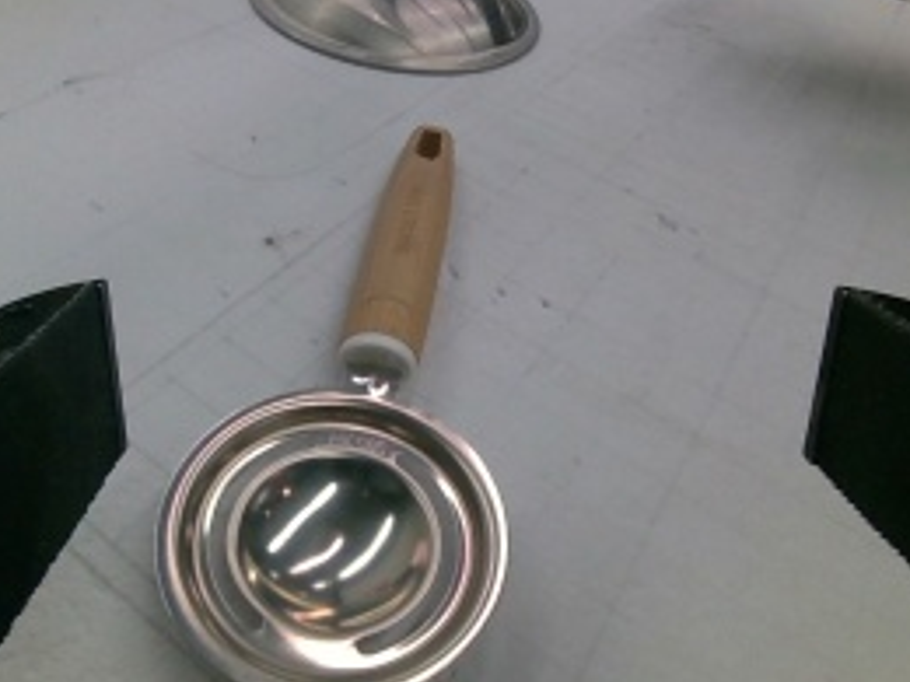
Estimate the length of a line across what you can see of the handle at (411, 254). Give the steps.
Real size ~ 2.1 cm
Endpoints: (368, 243), (439, 261)
Apparent size = sqrt((439 - 368)**2 + (261 - 243)**2) = 73 px
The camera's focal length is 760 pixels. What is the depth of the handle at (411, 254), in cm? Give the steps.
Depth = focal length * real size / apparent size = 760 * 2.1 / 73 = 21.9 cm
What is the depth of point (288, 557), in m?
0.15
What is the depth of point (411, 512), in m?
0.17
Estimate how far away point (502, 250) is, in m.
0.26
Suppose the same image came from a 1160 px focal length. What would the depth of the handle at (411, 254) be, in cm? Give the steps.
Depth = focal length * real size / apparent size = 1160 * 2.1 / 73 = 33.4 cm
